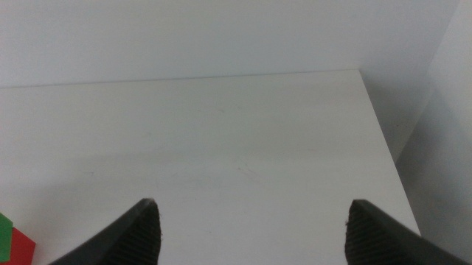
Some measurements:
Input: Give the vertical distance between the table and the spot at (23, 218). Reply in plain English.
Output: Its height is 0.0 centimeters.
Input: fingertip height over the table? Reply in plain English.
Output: The tips are 31.1 centimeters up.
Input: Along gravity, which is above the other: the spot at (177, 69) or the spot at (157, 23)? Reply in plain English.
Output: The spot at (157, 23) is higher.
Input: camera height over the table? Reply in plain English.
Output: The camera is at 42.2 centimeters.
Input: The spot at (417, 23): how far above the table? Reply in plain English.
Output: Its height is 9.6 centimeters.
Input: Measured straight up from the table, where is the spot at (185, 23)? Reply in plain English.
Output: Its height is 12.3 centimeters.
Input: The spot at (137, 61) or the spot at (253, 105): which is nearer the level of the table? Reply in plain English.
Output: The spot at (253, 105) is lower.
